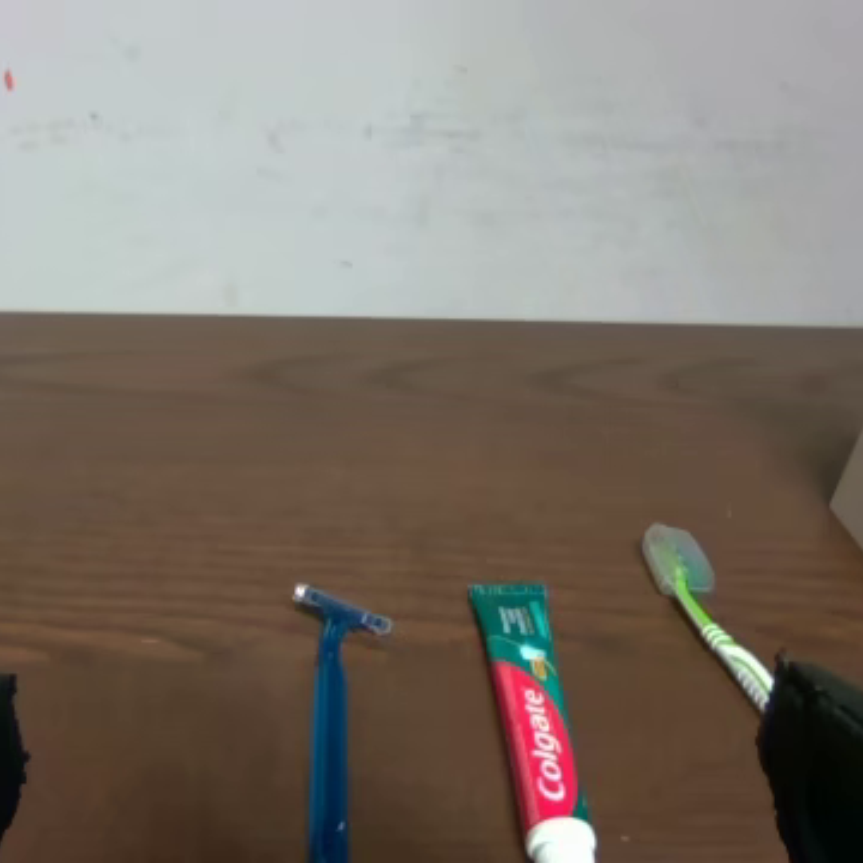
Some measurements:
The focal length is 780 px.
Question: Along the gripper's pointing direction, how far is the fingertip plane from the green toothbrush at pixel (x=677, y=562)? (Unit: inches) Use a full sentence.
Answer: The remaining forward travel before the fingers are even with the green toothbrush at pixel (x=677, y=562) is 9.1 inches.

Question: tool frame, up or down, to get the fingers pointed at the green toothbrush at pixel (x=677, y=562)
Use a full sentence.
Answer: For pointing at the green toothbrush at pixel (x=677, y=562), the required vertical shift in the tool frame is down.

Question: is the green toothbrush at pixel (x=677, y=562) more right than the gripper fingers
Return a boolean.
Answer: true

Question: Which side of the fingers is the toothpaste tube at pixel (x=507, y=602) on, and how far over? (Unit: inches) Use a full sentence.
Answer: The lateral move that lines the hand up with the toothpaste tube at pixel (x=507, y=602) is 2.3 inches to the right.

